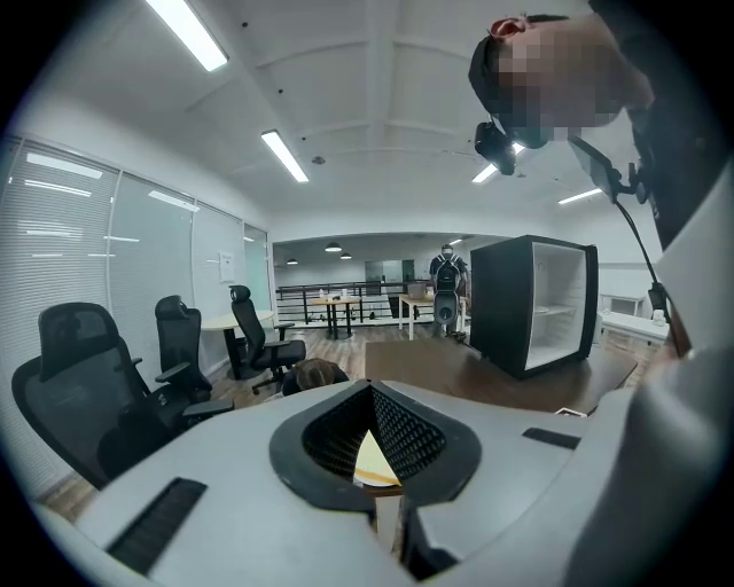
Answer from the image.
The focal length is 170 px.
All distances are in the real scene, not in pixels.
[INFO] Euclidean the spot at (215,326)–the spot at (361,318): 292 cm
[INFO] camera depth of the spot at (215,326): 155 cm
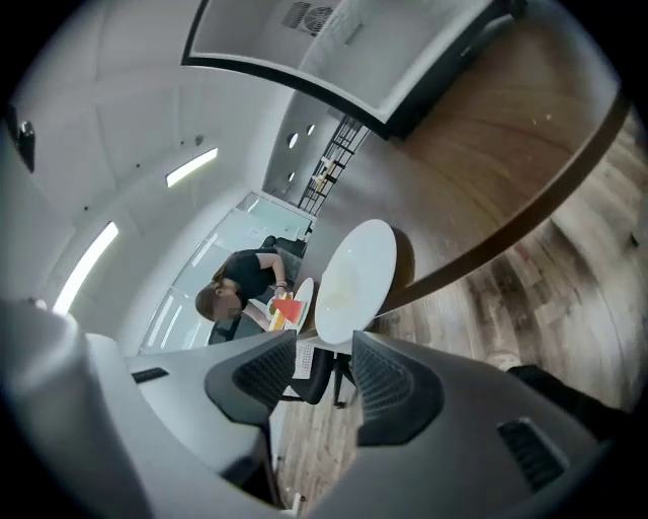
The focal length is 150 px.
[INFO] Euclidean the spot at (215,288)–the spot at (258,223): 299 cm
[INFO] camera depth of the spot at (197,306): 66 cm
